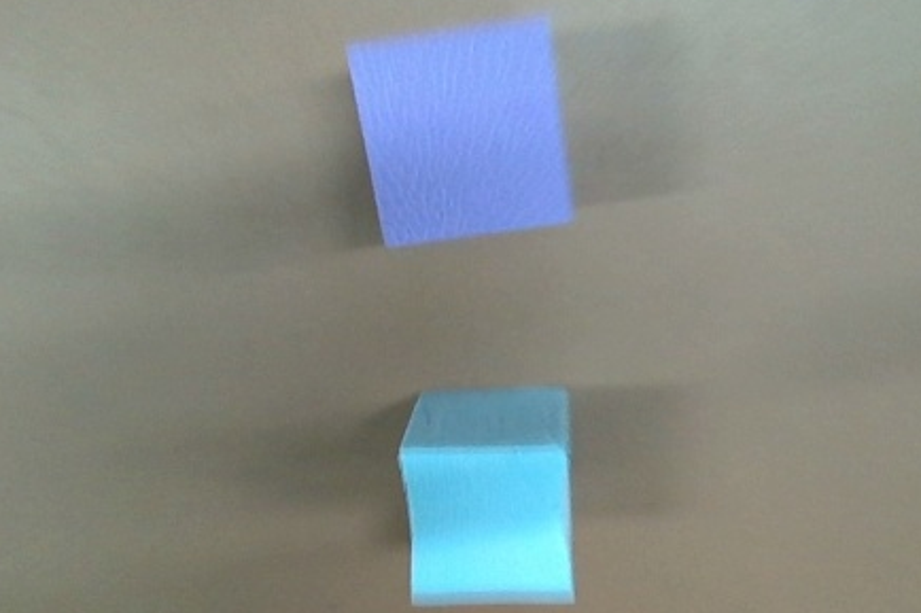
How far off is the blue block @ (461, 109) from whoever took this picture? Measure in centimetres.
about 24.1cm
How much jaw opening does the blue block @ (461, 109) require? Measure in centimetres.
about 5.9cm
